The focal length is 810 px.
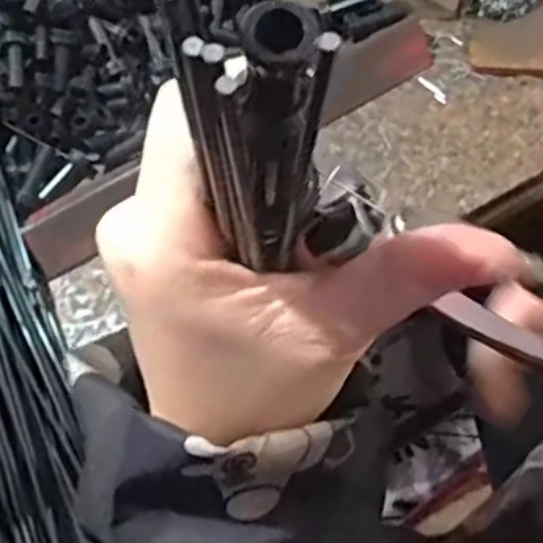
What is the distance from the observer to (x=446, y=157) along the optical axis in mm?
514

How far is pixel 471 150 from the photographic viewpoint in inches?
20.26

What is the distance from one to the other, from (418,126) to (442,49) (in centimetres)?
6.5

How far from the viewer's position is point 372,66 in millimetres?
537

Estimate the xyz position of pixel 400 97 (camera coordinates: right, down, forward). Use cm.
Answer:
(8.6, -11.6, 53.6)

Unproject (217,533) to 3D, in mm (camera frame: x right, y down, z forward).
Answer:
(-14, 69, 221)

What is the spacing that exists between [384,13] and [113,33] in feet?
0.60

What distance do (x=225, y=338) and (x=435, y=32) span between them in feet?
1.36

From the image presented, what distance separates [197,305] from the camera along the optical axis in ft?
0.66

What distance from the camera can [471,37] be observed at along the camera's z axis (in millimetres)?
548

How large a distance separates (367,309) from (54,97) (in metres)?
0.38

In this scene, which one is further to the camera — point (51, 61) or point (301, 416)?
point (51, 61)

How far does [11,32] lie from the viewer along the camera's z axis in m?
0.51

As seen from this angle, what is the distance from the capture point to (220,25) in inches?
21.60

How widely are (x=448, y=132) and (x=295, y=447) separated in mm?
354

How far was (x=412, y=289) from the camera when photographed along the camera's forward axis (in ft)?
0.64

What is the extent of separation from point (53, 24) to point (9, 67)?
4.0 centimetres

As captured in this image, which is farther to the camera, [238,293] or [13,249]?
[13,249]

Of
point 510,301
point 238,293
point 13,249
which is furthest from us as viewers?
point 13,249

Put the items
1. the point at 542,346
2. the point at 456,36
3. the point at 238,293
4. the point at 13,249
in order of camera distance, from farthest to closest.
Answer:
the point at 456,36 > the point at 13,249 > the point at 542,346 > the point at 238,293

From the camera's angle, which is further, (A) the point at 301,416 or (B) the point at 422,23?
(B) the point at 422,23

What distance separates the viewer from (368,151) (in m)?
0.52

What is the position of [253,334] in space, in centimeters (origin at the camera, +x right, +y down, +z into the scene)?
(-0.5, 1.6, 20.5)
